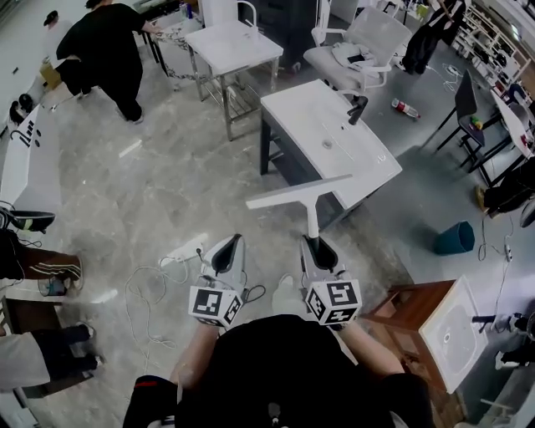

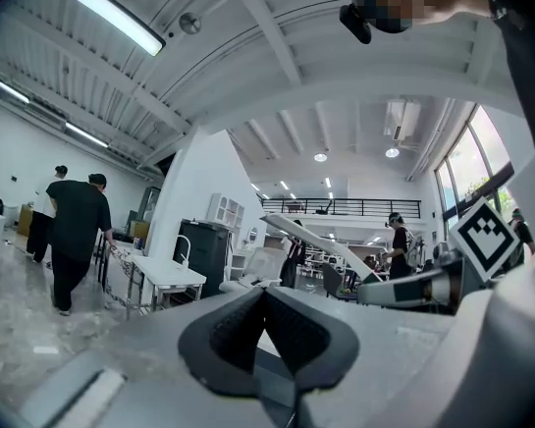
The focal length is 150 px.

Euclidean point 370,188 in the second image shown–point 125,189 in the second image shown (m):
9.04
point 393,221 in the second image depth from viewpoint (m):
1.69
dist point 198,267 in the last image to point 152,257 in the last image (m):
0.56
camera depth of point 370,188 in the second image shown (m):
5.88
